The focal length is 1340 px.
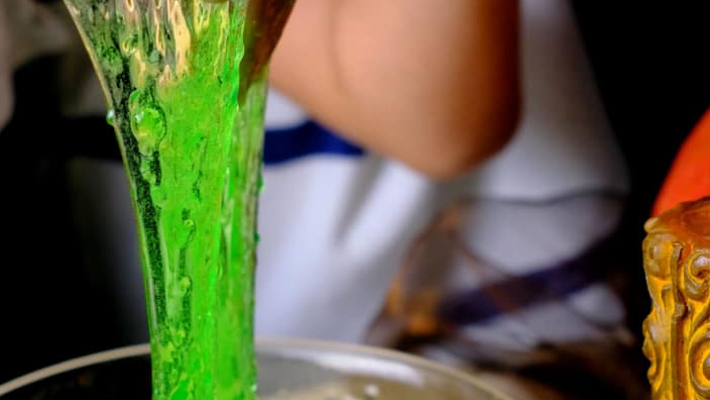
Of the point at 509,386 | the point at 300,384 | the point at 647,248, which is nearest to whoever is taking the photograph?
the point at 647,248

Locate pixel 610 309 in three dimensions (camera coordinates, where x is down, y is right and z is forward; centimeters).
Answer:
(10, 23, 119)

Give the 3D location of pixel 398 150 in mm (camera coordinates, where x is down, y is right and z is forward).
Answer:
(-43, 38, 1147)

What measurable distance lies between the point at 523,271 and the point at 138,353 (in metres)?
0.59

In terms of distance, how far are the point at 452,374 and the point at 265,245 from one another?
25.6 inches

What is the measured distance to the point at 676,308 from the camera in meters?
0.44

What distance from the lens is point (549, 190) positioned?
127 centimetres

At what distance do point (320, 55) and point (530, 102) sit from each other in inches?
8.8

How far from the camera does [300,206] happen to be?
1285mm

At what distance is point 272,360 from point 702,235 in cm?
33

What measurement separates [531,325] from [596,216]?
13cm

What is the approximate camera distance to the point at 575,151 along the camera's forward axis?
127 cm

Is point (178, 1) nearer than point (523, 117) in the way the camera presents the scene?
Yes

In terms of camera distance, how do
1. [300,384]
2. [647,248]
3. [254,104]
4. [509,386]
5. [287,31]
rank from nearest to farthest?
[647,248] → [254,104] → [300,384] → [509,386] → [287,31]

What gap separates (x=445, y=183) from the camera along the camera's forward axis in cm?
128

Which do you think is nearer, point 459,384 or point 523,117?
point 459,384

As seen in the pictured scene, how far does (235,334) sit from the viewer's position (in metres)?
0.61

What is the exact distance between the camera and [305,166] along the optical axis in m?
1.28

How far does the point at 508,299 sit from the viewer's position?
47.2 inches

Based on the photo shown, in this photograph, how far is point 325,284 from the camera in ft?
4.19

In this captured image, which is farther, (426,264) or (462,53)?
(426,264)

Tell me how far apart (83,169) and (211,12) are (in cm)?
84

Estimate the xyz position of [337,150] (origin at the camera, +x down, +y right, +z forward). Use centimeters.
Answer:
(-5, -2, 127)
